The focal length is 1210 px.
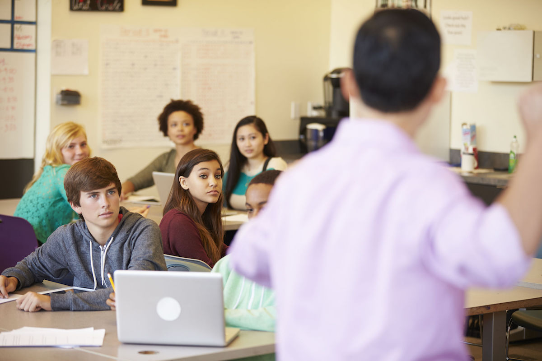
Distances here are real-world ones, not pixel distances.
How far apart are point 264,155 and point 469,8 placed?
6.09 feet

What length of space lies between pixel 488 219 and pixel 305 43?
8.68 metres

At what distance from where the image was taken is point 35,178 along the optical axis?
21.3ft

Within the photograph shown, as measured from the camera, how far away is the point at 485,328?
3.95 metres

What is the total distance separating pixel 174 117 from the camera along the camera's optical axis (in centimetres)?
782

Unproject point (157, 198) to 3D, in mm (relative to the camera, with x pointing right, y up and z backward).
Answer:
(-723, -116, -7735)

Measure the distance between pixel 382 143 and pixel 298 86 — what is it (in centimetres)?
853

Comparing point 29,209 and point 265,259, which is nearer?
point 265,259

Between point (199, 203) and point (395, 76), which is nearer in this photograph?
point (395, 76)

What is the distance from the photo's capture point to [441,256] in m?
1.37

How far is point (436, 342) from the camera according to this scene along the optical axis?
1.46 metres

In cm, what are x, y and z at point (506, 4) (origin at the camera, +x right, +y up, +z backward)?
(151, 113, -778)

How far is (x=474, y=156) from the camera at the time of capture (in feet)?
26.1

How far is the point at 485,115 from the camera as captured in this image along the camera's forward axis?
811 centimetres

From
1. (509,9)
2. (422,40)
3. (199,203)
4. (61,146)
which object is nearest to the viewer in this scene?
(422,40)

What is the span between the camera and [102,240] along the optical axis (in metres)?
3.99

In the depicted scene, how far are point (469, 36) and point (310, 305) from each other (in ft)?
22.4

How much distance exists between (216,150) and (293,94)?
39.5 inches

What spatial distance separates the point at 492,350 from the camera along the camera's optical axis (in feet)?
13.0

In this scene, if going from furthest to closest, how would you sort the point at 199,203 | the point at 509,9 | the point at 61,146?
the point at 509,9 → the point at 61,146 → the point at 199,203

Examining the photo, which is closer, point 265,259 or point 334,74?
point 265,259

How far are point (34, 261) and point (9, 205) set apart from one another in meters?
3.79

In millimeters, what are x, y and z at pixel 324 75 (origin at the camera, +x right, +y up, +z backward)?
(451, 889, -10239)
